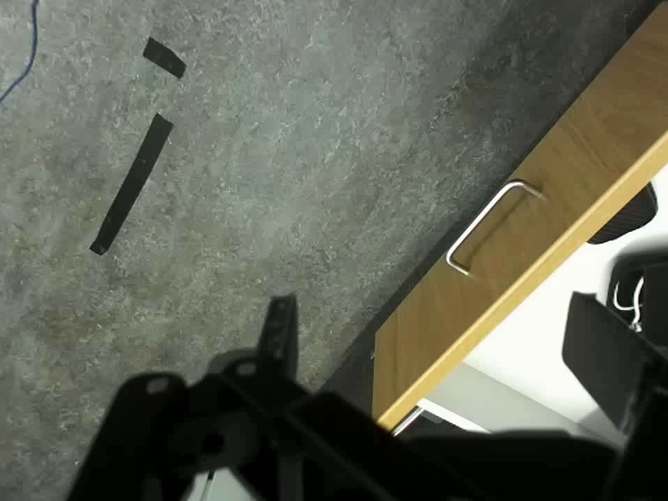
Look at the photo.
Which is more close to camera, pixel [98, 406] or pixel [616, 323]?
pixel [616, 323]
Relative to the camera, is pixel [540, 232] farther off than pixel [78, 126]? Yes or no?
No
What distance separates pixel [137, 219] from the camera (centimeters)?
145
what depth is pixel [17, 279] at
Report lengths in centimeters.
162
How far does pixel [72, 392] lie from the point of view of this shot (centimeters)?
186
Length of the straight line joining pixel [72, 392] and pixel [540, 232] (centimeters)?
190
